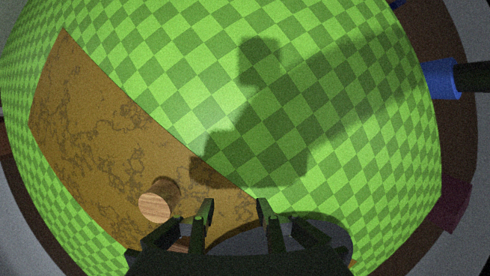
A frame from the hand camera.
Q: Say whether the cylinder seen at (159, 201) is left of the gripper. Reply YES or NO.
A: YES.
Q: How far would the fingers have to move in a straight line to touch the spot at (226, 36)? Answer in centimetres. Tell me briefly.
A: 16.1 cm.
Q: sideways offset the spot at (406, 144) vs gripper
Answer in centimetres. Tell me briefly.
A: Roughly 25.7 cm right.
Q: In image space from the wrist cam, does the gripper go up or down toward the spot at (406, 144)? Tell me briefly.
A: The answer is up.
